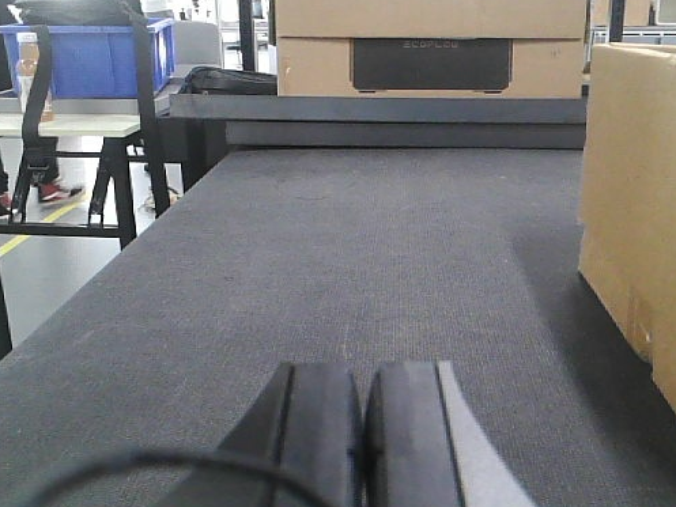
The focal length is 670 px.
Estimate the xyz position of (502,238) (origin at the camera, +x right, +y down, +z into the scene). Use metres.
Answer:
(0.161, -0.015, 0.654)

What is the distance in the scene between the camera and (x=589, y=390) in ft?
1.344

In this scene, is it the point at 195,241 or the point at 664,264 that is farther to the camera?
the point at 195,241

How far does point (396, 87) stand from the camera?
0.976 m

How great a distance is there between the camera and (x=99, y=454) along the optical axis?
361 mm

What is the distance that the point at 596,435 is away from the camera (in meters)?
0.370

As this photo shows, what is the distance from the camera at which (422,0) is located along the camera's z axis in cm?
92.9

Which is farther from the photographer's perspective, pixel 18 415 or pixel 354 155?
pixel 354 155

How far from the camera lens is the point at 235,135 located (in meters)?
1.002

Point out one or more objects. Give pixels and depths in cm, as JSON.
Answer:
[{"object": "blue bin", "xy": [86, 57], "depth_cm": 141.6}]

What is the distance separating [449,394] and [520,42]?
94.6cm

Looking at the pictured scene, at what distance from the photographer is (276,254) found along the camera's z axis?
626mm

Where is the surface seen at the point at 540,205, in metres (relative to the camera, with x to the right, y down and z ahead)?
(0.226, -0.053, 0.745)

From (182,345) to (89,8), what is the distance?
1.160 meters

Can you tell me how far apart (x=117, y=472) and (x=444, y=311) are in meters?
0.268

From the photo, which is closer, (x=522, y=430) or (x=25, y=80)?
(x=522, y=430)

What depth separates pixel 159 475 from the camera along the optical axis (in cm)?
33.8

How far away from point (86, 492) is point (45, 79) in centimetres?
124.7
